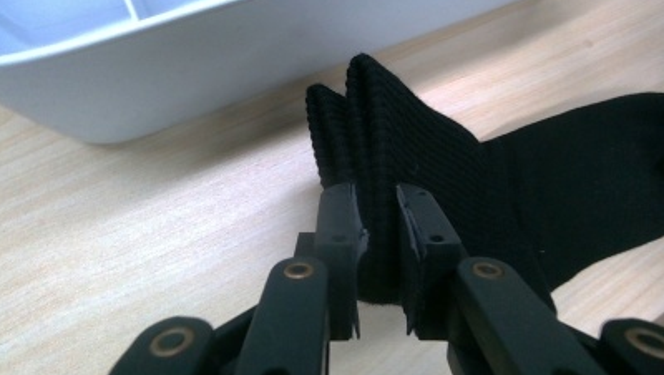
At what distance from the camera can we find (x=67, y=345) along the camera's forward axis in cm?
15.1

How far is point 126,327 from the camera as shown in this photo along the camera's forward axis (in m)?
0.155

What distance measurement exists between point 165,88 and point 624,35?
27.6cm

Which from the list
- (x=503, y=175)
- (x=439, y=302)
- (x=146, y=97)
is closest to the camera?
(x=439, y=302)

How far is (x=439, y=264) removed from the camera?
0.242ft

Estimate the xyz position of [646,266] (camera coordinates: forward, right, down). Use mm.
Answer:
(196, 176, 44)

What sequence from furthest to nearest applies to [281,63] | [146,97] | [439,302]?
[281,63], [146,97], [439,302]

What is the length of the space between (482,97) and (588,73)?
0.076m

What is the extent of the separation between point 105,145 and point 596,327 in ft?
0.863

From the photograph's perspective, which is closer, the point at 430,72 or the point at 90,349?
the point at 90,349

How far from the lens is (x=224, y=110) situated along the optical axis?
0.181m

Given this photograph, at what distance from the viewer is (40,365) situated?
0.486ft

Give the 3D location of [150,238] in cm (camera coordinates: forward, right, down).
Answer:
(16.4, -8.2, 2.3)

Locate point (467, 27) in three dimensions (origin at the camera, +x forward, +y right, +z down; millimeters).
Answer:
(213, 81, -95)

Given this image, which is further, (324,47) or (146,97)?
(324,47)

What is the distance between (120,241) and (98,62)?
0.087 m

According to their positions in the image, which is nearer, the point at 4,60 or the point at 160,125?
the point at 4,60

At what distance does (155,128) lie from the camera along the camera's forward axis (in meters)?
0.167

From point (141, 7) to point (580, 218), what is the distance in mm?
242

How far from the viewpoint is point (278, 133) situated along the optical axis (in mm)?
183

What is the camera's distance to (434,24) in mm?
193

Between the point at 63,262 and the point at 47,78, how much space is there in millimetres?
91

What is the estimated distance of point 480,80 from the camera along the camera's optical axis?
206mm
